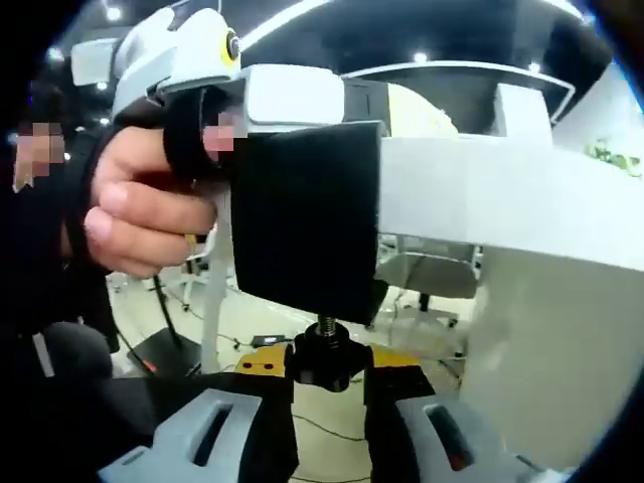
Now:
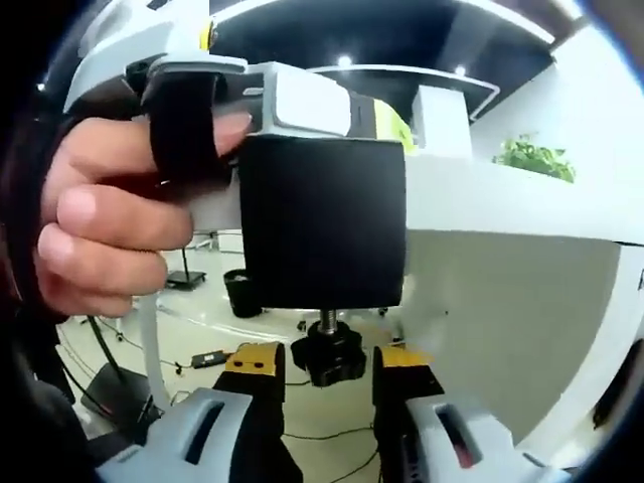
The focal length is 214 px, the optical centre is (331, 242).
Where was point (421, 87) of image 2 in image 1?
[500, 85]
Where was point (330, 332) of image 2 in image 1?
[328, 335]
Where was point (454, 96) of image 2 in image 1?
[533, 95]
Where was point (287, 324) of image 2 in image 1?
hidden
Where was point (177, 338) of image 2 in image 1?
[242, 317]
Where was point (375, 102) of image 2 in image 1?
[391, 88]
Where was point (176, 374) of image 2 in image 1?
[233, 349]
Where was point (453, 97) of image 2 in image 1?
[532, 96]
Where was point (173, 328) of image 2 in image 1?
[240, 308]
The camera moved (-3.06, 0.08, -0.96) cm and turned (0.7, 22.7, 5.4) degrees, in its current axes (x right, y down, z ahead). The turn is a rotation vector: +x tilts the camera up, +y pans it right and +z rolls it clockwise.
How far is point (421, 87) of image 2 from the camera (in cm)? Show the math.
In image 1: (500, 85)
Lens distortion: too large to triangulate
Depth ≈ 234.3 cm
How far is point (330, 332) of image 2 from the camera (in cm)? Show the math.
In image 1: (328, 335)
Lens distortion: too large to triangulate
Depth ≈ 9.2 cm
